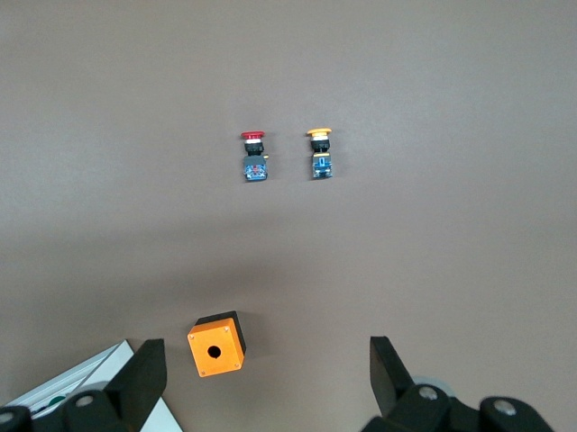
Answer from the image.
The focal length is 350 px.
Of the spot at pixel column 85, row 410 and the spot at pixel column 371, row 305, which is a longer way from the camera?
The spot at pixel column 371, row 305

So how far away from us is the spot at pixel column 232, row 326 in this picture?
~57.6 centimeters

depth of the spot at pixel column 257, row 407
~64.9 centimeters

